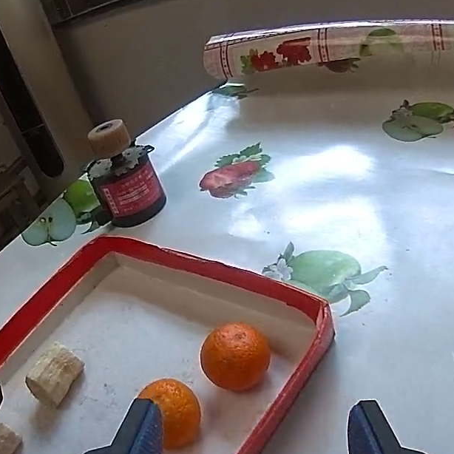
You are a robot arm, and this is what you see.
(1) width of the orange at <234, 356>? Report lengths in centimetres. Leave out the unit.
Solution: 3.5
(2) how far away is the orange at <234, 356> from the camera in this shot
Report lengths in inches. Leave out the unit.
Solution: 9.0
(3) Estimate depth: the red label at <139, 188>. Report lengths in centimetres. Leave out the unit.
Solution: 38.1
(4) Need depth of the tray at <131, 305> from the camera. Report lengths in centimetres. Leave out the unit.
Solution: 31.7
